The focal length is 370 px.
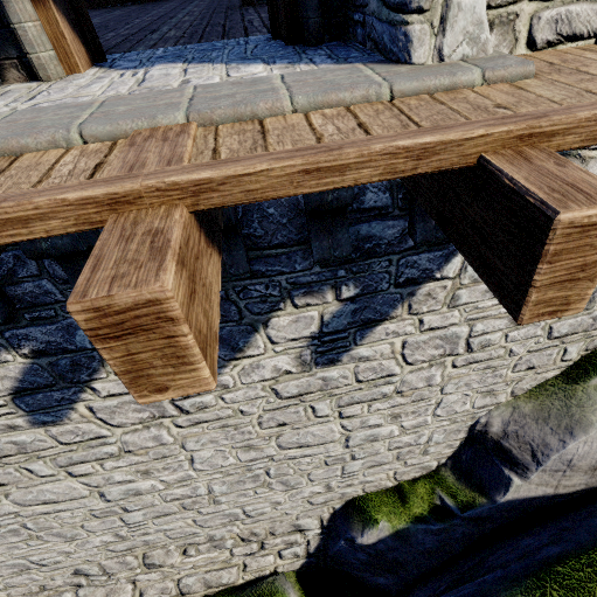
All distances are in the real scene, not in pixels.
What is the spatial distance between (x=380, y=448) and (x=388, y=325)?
2.82m

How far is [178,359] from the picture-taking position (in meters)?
1.30

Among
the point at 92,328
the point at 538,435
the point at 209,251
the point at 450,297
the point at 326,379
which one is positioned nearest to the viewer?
the point at 92,328

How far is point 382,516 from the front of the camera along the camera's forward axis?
21.5ft

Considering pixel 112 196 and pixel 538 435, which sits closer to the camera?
pixel 112 196

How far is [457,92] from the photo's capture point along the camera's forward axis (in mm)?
1915

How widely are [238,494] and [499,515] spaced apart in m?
4.42

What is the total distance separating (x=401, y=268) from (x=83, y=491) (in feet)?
17.1

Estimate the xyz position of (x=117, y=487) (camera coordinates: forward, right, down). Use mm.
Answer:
(5461, -2483, 2616)

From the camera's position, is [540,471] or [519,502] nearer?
[540,471]

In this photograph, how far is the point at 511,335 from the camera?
447cm

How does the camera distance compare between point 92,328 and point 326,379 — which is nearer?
point 92,328

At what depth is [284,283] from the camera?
136 inches

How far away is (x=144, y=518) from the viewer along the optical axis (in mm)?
6231

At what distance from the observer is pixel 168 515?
6.31 metres

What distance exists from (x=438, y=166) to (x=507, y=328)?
358cm

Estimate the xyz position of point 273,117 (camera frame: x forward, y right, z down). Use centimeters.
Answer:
(195, -12, -95)

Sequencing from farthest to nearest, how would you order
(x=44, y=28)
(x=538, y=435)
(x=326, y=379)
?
(x=538, y=435) → (x=326, y=379) → (x=44, y=28)

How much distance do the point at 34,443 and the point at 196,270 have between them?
435 centimetres

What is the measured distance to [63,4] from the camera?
3.04 m

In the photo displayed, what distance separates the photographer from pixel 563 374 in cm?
518

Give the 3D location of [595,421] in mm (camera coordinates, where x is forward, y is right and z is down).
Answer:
(4911, 4125, 1698)

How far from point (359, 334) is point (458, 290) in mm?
1152
